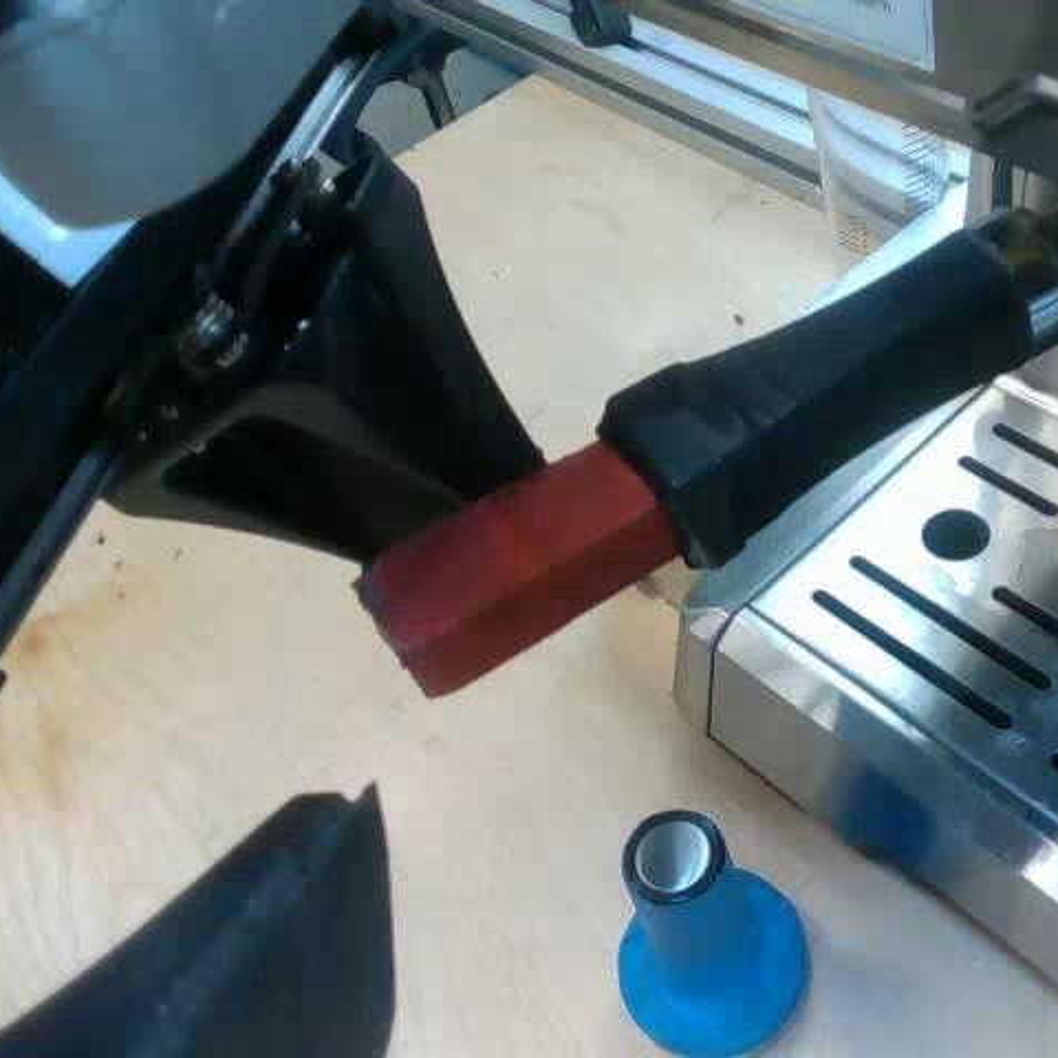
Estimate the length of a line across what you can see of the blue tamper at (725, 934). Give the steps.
Real size ≈ 4.9 cm
Edge pixels: (622, 934), (805, 934)
Apparent size = 805 - 622 = 183 px
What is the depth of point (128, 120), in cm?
17.0
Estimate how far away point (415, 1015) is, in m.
0.371
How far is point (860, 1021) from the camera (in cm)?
35.1
